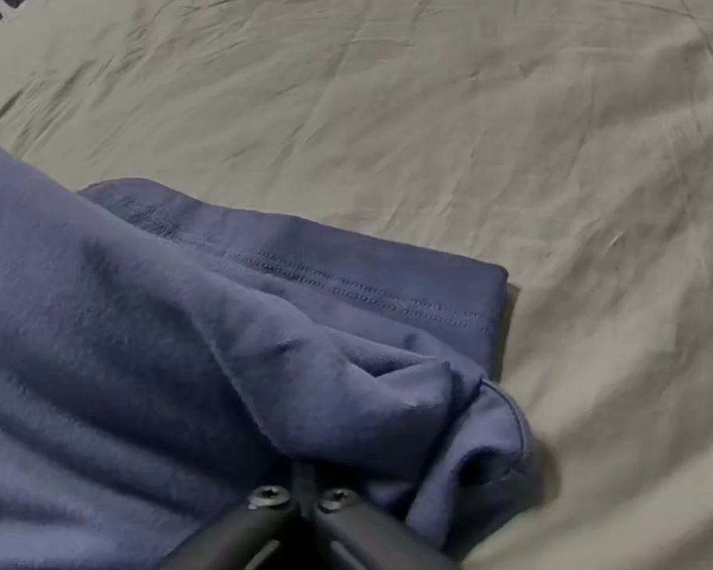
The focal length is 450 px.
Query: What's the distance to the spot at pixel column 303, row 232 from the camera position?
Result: Roughly 6 in.
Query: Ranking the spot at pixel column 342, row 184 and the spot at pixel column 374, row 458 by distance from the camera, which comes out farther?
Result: The spot at pixel column 342, row 184.
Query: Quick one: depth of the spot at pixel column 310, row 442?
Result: Roughly 4 in.
